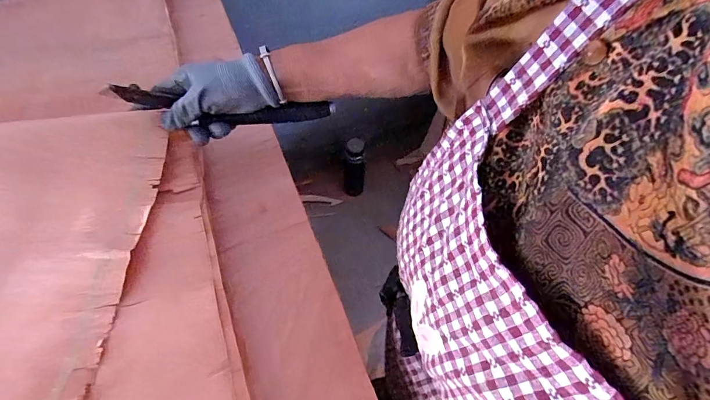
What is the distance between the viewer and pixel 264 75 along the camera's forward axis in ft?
1.32

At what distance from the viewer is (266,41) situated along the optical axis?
122.5cm

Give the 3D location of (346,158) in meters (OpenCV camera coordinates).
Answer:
(-0.033, -0.161, 1.471)

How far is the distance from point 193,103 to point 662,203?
1.280 feet

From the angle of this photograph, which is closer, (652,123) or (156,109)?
(652,123)

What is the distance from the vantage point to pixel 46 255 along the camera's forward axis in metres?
0.34

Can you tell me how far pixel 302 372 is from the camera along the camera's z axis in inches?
13.61

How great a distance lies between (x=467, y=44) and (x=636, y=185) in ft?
0.47

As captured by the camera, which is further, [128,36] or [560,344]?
[128,36]

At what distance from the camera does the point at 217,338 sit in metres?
0.31

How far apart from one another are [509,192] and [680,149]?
0.08m

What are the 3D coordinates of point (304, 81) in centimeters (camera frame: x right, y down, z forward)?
(-5.5, -12.9, 41.1)

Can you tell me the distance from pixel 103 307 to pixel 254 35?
105.3cm

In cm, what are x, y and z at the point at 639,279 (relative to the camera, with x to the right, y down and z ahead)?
(10.9, 3.1, 14.5)

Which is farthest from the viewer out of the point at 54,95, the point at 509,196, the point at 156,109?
the point at 54,95

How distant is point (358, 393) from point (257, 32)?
1.14 metres

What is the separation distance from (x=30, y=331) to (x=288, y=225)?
239 mm

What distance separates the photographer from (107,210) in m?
0.37

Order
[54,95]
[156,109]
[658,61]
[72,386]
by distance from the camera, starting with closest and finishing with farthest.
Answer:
[658,61] → [72,386] → [156,109] → [54,95]

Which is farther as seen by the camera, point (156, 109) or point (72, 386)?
point (156, 109)

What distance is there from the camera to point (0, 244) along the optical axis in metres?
0.35

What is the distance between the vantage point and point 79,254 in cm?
34.4

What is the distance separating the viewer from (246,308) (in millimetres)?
382
